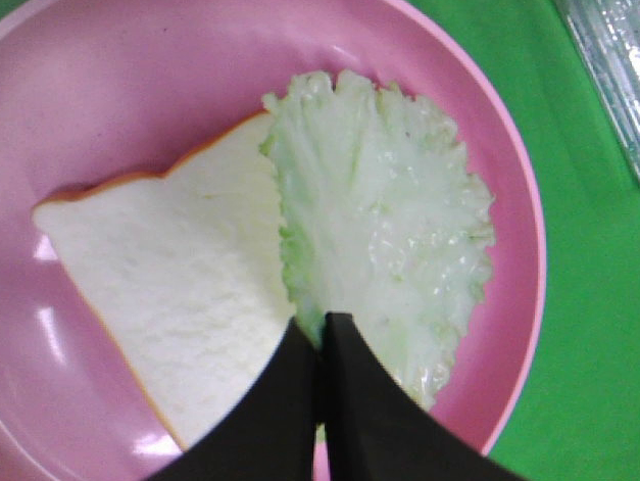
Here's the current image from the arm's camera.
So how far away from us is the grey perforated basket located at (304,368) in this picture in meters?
I can't spot any grey perforated basket.
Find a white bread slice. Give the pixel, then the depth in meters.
(176,291), 0.156 metres
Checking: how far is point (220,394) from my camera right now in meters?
approx. 0.166 metres
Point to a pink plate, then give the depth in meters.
(147,78), 0.162 metres
